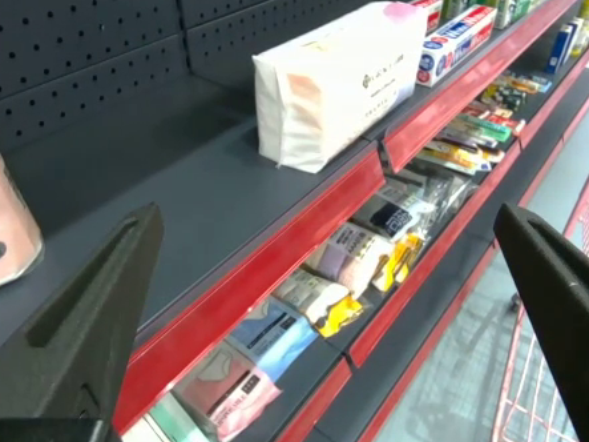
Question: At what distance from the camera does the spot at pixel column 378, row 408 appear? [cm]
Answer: 108.3 centimeters

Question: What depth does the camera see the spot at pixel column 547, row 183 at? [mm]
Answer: 1951 millimeters

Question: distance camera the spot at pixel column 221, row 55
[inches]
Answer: 26.2 inches

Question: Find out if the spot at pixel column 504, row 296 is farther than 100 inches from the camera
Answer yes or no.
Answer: no

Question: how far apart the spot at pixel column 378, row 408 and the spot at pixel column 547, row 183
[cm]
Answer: 142.7 centimeters

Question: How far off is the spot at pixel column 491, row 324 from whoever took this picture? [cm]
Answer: 140.6 centimeters

